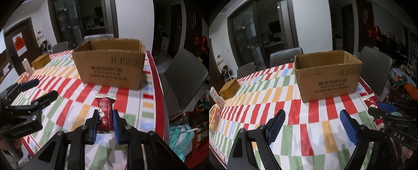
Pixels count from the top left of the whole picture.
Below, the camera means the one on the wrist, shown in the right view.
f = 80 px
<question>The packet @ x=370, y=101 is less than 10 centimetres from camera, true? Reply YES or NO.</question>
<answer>NO</answer>
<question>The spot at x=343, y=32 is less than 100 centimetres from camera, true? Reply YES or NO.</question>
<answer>NO</answer>
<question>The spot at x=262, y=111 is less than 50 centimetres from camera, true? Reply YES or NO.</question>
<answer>YES</answer>
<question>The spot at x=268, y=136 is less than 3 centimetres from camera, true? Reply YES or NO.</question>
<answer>NO</answer>
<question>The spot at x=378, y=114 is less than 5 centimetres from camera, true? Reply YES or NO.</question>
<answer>NO</answer>
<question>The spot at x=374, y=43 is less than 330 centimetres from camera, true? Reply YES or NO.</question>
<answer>YES</answer>
